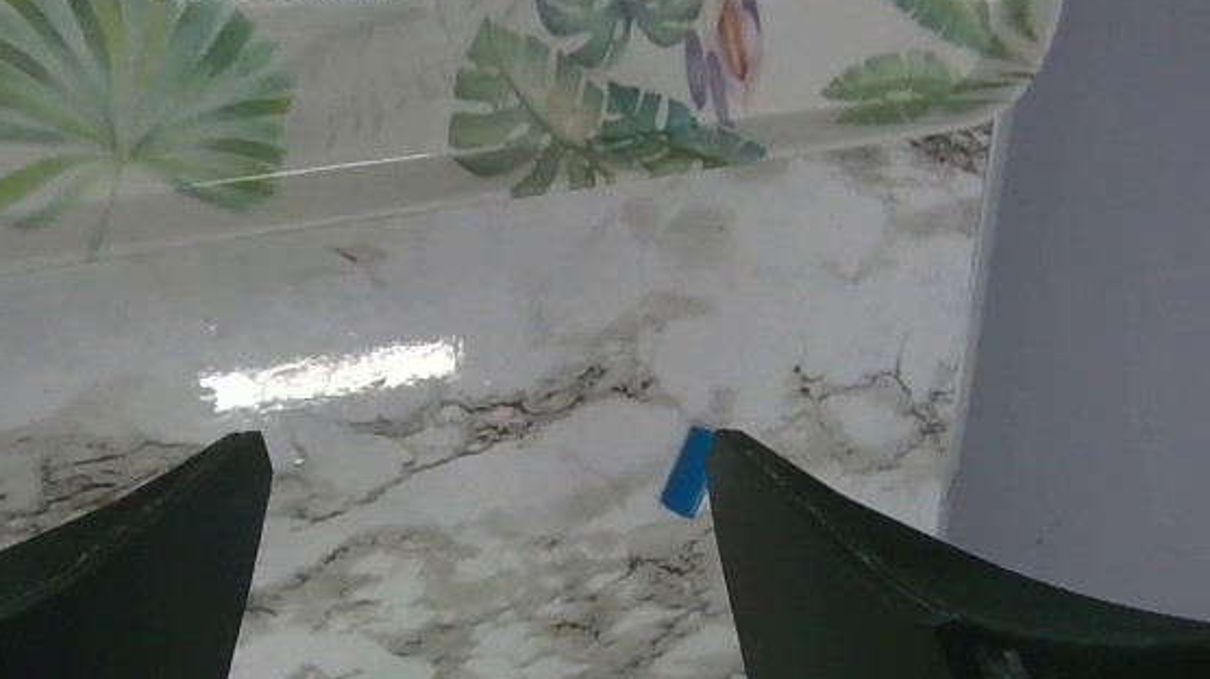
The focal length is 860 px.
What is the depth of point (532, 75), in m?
0.234
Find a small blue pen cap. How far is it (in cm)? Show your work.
Pixel: (684, 488)
Edge pixels: (677, 511), (709, 431)
Apparent size = √((709 − 677)² + (511 − 431)²) = 86 px
Real size ≈ 3.1 cm
Distance = focal length × real size ÷ apparent size = 860 × 3.1 ÷ 86 = 31.0 cm
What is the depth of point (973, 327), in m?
0.370
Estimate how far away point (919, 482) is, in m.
0.359
